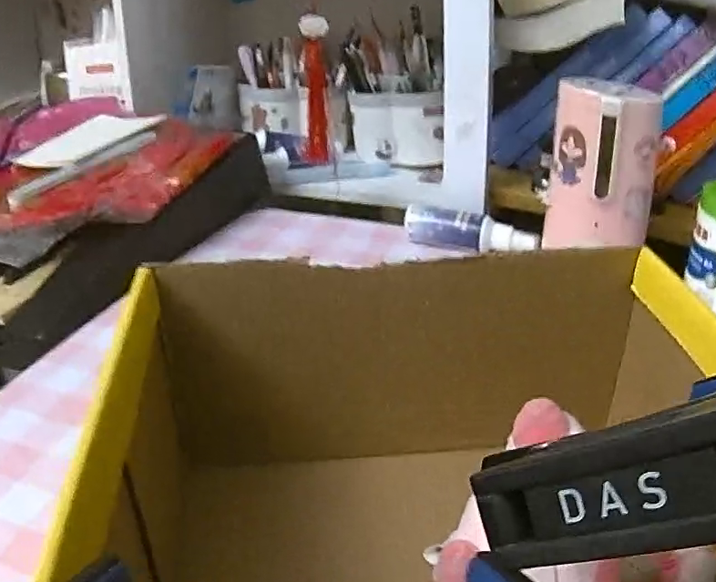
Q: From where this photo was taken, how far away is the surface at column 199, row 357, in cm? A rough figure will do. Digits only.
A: 30
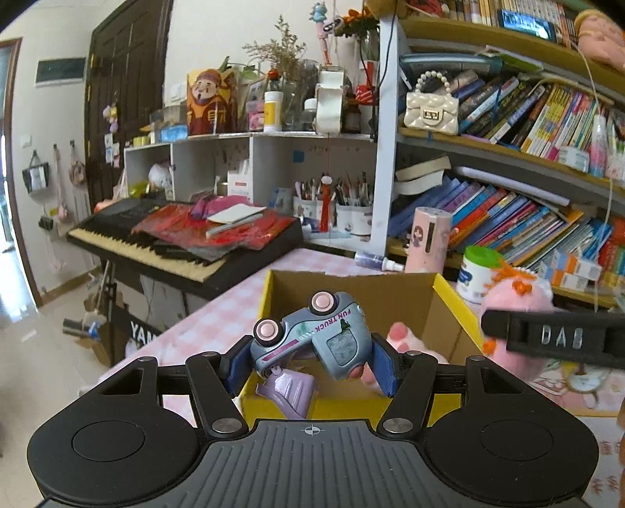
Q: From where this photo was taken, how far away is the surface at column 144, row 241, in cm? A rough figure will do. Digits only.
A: 73
